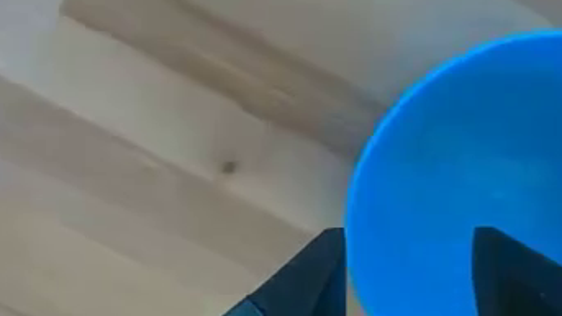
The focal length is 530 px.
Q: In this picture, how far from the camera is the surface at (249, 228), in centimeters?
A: approx. 21.1 cm
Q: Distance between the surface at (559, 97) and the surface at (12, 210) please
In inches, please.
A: approx. 8.0 in
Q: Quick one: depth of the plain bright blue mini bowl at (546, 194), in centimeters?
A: approx. 19.1 cm
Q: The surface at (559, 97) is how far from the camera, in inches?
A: approx. 6.7 in
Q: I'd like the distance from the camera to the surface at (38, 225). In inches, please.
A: approx. 8.6 in
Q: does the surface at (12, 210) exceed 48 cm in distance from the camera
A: no
